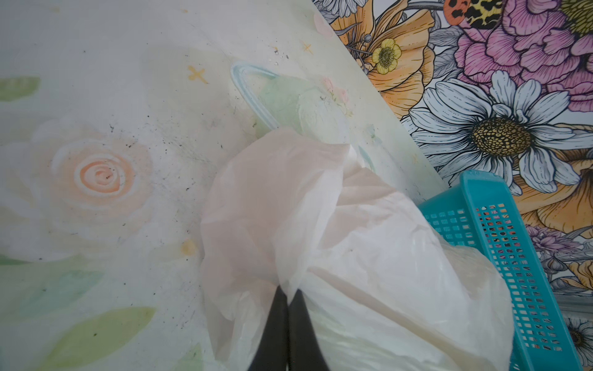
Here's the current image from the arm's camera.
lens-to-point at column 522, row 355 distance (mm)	241
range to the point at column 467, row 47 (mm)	382
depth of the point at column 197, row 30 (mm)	249
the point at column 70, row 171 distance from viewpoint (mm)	152
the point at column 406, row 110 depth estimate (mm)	499
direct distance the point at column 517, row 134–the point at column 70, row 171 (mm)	688
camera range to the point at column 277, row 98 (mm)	291
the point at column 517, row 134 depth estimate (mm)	424
